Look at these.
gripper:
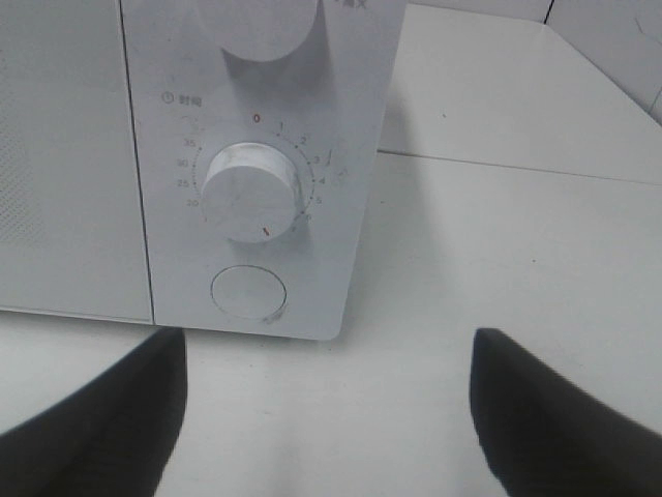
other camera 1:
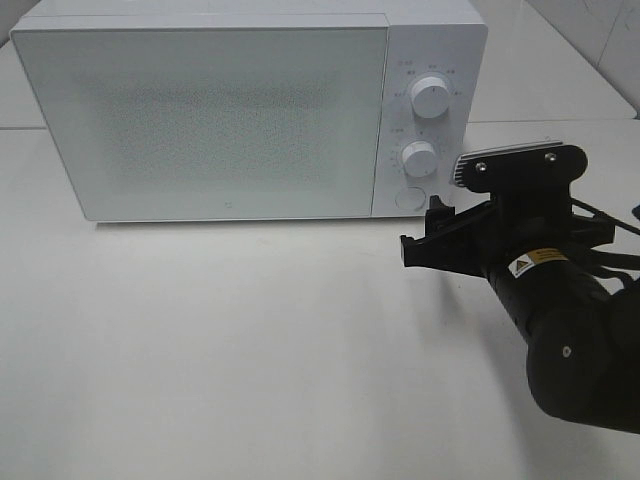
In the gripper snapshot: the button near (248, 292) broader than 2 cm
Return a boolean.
true
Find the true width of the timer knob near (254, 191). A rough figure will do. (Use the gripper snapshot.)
4 cm
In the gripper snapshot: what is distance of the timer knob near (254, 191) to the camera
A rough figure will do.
19 cm
